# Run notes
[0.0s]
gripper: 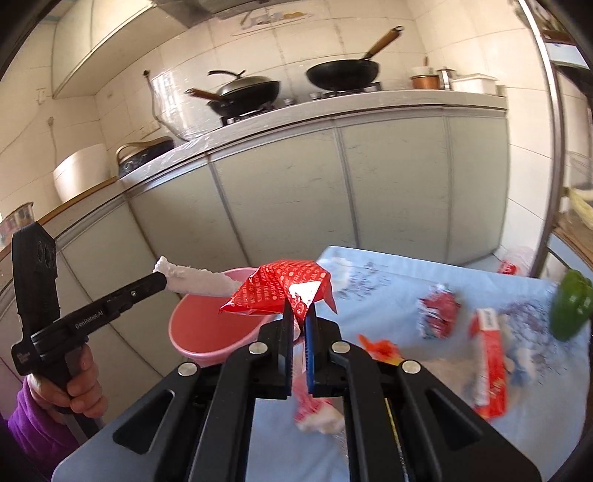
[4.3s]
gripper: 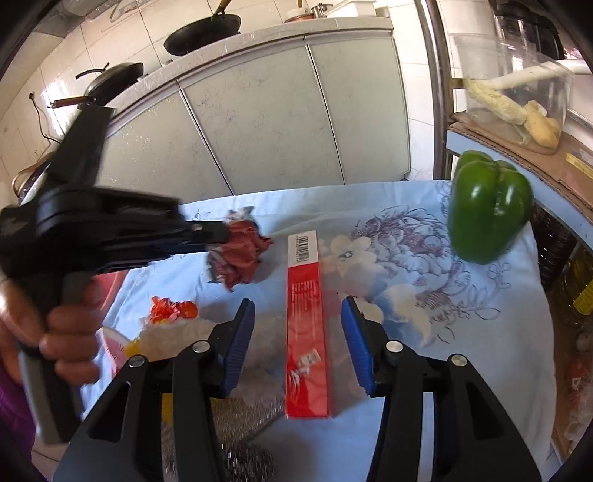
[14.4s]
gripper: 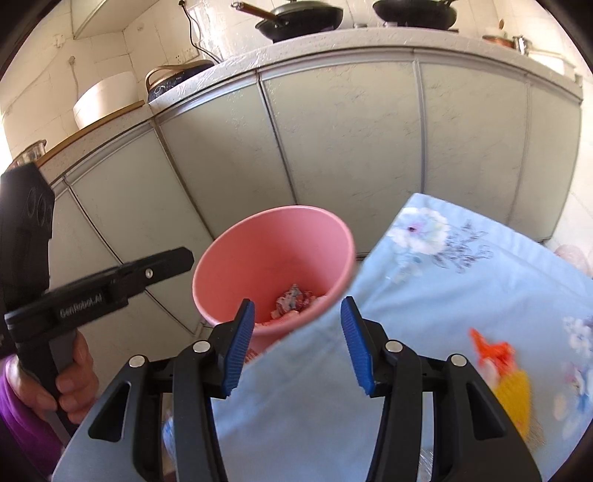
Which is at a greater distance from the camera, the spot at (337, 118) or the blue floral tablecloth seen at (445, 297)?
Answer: spot at (337, 118)
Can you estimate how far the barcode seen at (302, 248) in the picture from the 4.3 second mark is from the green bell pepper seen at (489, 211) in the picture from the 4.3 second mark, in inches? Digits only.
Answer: 5.6
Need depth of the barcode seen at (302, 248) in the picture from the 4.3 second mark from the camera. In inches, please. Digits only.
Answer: 6.8
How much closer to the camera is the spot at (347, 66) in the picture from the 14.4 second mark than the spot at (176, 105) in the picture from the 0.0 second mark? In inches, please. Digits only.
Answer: 22.5
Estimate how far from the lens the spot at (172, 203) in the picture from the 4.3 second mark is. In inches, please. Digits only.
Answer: 4.2
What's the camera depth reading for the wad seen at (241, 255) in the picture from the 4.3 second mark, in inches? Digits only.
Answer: 7.4
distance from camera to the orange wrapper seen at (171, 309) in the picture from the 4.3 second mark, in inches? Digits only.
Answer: 6.7
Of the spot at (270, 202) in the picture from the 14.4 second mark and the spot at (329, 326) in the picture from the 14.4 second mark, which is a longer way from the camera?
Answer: spot at (270, 202) in the picture from the 14.4 second mark
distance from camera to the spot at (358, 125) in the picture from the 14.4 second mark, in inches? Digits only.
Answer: 20.2
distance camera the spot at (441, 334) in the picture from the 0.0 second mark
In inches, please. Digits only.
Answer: 8.1
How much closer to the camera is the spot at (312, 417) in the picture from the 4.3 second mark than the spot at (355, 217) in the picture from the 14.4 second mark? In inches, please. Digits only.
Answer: 24.4
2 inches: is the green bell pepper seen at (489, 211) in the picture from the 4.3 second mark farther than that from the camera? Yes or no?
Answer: yes
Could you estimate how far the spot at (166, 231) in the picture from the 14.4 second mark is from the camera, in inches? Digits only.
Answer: 25.4
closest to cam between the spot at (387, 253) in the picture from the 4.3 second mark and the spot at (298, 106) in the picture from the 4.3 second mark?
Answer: spot at (387, 253) in the picture from the 4.3 second mark
